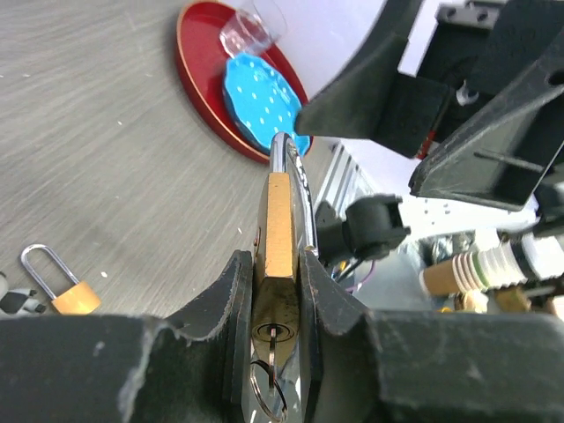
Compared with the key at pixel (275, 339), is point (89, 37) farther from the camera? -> Yes.
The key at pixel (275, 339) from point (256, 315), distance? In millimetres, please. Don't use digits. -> Seventeen millimetres.
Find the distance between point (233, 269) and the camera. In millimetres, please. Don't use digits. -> One hundred fifteen millimetres.
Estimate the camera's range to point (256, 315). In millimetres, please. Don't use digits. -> One hundred seventeen millimetres.
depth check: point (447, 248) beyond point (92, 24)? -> Yes.
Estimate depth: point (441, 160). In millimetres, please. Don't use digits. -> One hundred fifty-two millimetres.
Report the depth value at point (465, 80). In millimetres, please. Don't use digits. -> One hundred ninety-nine millimetres.
